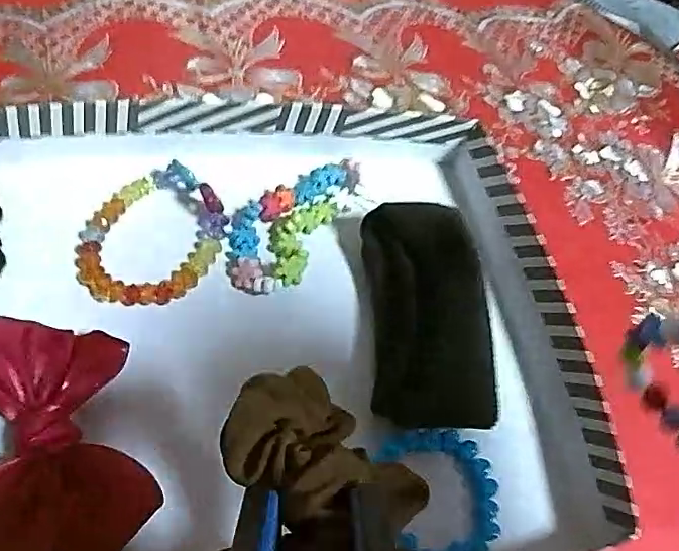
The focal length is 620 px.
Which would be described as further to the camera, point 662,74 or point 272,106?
point 662,74

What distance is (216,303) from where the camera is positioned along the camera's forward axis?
25.9cm

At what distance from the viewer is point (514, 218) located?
30.7 cm

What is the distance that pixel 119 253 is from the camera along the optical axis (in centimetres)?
25.7

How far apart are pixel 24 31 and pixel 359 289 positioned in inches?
9.96

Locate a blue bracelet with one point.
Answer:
(452, 501)

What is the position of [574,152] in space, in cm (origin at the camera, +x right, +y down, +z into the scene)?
(16.6, -9.0, 41.3)

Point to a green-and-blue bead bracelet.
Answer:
(286, 233)

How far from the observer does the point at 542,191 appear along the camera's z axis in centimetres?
37.6

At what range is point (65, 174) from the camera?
0.883 ft

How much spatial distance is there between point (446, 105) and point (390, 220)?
0.151 metres

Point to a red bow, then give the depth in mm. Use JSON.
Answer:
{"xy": [43, 465], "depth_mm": 183}

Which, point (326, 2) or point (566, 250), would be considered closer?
point (566, 250)

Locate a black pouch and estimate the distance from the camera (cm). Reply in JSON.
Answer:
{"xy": [427, 314], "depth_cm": 25.9}

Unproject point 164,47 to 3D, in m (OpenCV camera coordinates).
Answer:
(-0.102, -0.137, 0.342)

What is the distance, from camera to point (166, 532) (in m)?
0.204

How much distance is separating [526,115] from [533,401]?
0.221 m

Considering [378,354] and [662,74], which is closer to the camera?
[378,354]

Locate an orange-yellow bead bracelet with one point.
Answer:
(139, 253)

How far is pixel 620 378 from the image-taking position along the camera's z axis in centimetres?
31.5

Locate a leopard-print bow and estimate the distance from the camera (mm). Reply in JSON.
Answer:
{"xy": [291, 440], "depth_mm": 125}

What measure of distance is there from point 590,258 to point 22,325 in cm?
31.1

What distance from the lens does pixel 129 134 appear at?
0.896ft
